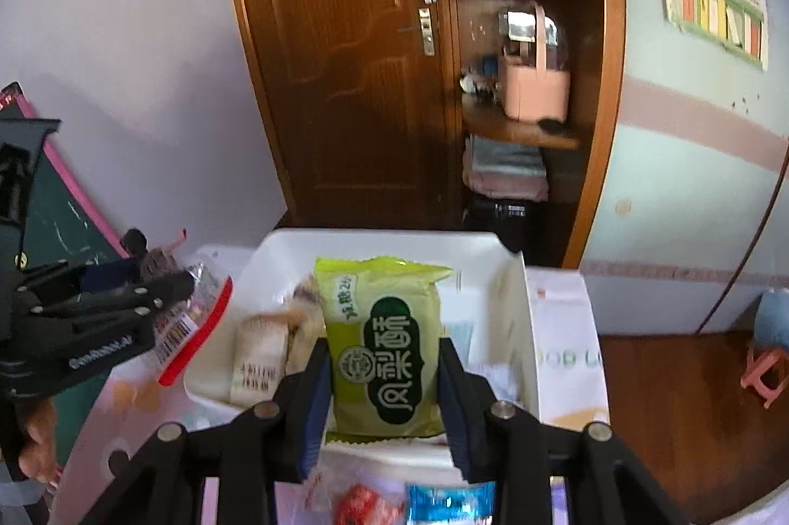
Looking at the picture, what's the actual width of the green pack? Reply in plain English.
Just about 3.6 centimetres.
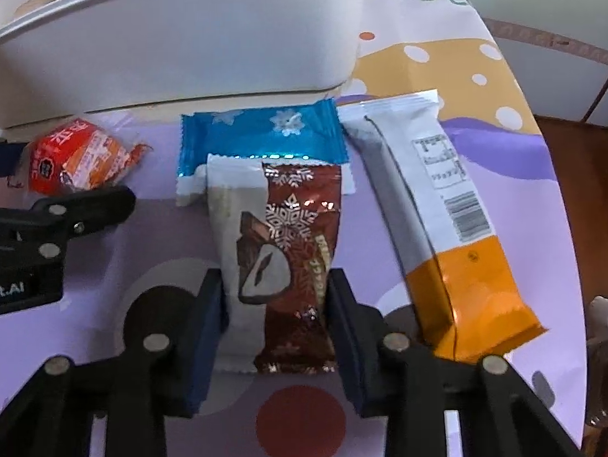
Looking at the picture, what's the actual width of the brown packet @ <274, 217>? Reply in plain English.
Just about 3.7 centimetres.
